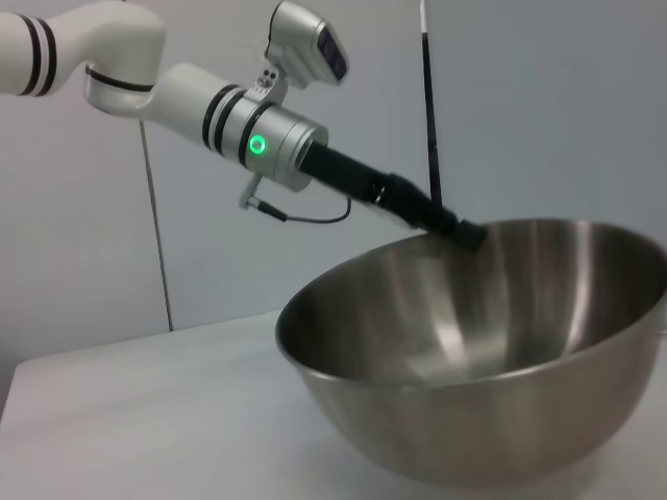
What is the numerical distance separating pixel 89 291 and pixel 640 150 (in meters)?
0.625

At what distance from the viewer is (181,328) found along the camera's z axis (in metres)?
0.808

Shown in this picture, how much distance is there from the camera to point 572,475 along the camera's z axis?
411 mm

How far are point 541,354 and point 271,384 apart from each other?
25.8cm

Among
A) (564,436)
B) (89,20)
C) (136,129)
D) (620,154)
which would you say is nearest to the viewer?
(564,436)

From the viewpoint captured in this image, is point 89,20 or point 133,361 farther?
point 133,361

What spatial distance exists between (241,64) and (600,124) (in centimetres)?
42.6

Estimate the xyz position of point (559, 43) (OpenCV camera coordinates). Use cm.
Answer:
(23.0, -21.9, 67.0)

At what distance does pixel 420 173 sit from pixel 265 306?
0.946 ft

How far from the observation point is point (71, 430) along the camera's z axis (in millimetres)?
542

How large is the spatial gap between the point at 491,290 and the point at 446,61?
455 millimetres

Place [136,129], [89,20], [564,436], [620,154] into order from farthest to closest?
[136,129], [620,154], [89,20], [564,436]

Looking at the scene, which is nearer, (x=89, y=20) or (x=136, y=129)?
(x=89, y=20)

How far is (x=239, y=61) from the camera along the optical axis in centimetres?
78.8

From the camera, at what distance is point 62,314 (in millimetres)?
756

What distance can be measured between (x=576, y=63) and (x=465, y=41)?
18.4cm

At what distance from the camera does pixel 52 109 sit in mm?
722

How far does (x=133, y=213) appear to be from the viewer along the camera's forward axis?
2.517 ft

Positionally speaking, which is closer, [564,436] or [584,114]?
[564,436]

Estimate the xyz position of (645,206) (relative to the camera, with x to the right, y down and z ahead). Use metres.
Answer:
(0.296, -0.043, 0.618)

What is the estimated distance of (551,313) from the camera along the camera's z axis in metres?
0.458

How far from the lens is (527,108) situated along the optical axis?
72.8cm

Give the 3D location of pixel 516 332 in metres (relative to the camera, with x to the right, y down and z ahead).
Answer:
(0.132, 0.061, 0.476)
